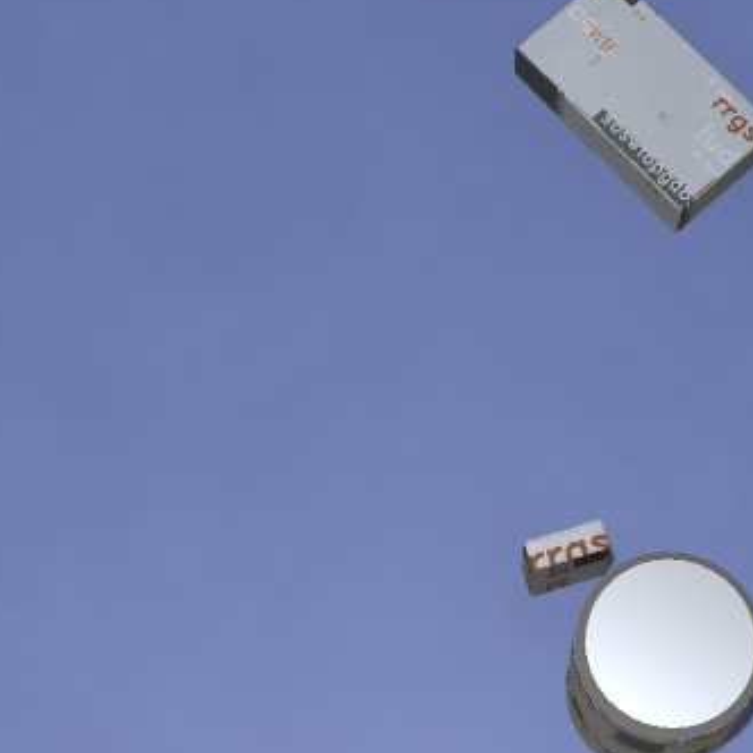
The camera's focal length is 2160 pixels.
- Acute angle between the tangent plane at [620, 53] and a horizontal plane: 0°
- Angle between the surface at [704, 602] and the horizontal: 0°
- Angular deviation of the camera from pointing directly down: 18°
